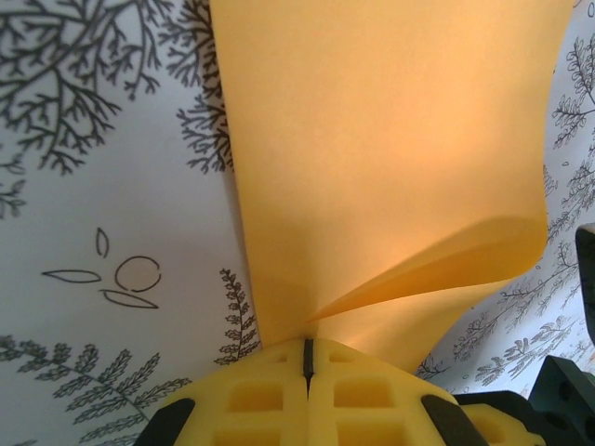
Question: Which side of the fingers is the thin bright orange paper sheet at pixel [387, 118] on, and how far over, in millimetres? Roughly is fine. Just the number. Positive means right.
Answer: 17

Question: wrist view, how much up or down to line the jaws with the thin bright orange paper sheet, in millimetres? Roughly is fine. Just the number. Positive means up.
Answer: 58

Question: The thin bright orange paper sheet: how far in front of the fingers, along the direction the hand points, in millimetres? Roughly is fine. Just the number.
Answer: 10

